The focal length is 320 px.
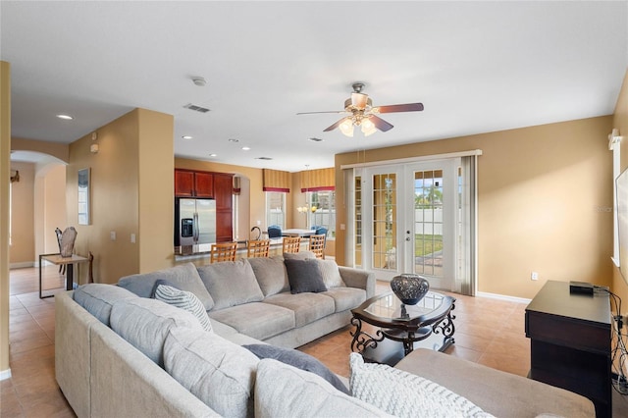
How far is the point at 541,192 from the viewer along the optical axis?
468 cm

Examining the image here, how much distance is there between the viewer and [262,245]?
16.3 ft

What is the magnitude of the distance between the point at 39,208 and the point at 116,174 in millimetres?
5411

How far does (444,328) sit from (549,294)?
44.8 inches

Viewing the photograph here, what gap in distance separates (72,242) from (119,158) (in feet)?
6.73

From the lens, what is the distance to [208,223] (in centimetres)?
722

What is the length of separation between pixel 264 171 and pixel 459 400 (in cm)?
894

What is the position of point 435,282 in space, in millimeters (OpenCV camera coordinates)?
(2162, 1304, 5742)

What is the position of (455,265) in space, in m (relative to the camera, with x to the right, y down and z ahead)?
(2.40, 0.96, 5.45)

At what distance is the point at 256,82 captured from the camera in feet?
10.3

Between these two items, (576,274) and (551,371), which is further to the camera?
(576,274)

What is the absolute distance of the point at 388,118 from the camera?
4.35 meters

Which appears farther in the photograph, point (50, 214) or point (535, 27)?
point (50, 214)

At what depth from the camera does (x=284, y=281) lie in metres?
3.68

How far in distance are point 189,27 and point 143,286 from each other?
78.2 inches

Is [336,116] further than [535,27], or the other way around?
[336,116]

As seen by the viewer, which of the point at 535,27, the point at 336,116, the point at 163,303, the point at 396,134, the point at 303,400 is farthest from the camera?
the point at 396,134

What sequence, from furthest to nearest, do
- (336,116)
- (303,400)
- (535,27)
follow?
(336,116) → (535,27) → (303,400)

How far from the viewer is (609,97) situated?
3564 millimetres

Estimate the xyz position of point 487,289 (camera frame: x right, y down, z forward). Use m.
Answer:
(2.78, 1.30, 5.18)

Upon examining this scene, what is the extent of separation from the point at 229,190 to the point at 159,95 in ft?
15.5

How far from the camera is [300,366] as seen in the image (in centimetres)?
121

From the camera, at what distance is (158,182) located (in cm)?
404
